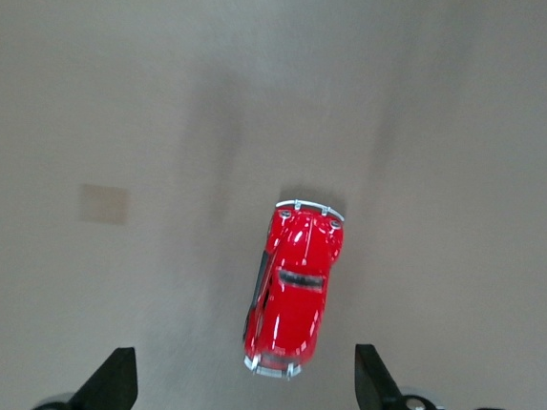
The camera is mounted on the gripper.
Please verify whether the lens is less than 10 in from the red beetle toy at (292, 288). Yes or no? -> Yes
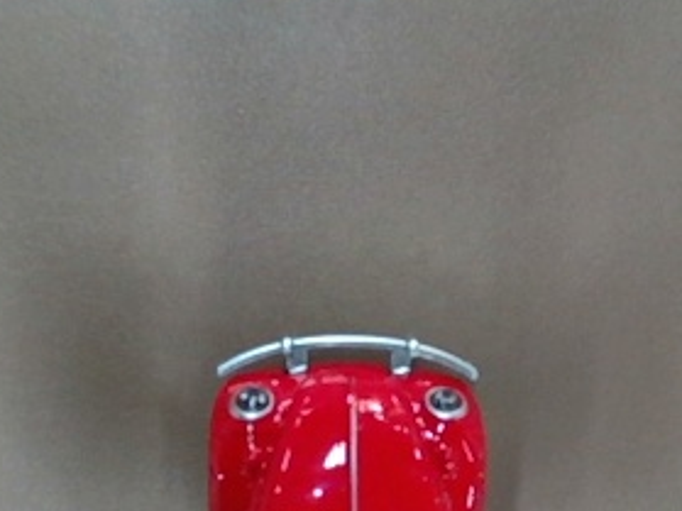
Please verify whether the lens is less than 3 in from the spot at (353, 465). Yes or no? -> No
